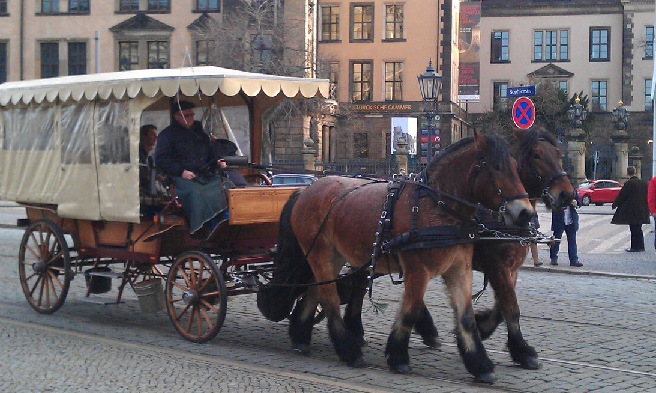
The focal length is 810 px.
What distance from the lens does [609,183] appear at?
42264 millimetres

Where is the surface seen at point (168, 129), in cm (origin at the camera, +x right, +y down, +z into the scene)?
(-167, -70, 847)

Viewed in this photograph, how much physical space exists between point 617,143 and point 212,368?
3904 centimetres

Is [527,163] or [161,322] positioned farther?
[161,322]

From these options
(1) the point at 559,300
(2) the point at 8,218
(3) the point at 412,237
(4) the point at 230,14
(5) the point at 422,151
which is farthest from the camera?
(4) the point at 230,14

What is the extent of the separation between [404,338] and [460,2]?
157 ft

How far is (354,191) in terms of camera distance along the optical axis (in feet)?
24.2

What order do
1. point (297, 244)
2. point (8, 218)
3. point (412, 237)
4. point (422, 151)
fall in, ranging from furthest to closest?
1. point (422, 151)
2. point (8, 218)
3. point (297, 244)
4. point (412, 237)

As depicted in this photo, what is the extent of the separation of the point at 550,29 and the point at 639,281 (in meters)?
60.2

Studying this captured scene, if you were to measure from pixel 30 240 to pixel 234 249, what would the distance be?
1198cm

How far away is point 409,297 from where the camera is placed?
651 cm

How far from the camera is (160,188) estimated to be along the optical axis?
868 centimetres

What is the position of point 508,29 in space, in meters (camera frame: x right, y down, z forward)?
(15.83, -14.70, 70.84)

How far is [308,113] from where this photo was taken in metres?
44.4

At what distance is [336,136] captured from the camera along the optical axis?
5587cm

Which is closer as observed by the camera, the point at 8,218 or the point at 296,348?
the point at 296,348

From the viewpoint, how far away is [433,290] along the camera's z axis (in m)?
11.7

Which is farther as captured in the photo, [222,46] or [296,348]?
[222,46]

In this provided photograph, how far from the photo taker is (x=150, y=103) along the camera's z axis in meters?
8.40

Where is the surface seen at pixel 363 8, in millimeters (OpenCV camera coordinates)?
(2428, -12898, 55228)

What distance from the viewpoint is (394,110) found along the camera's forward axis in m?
55.2

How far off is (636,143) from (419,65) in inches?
865

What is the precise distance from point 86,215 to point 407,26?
47.8 metres
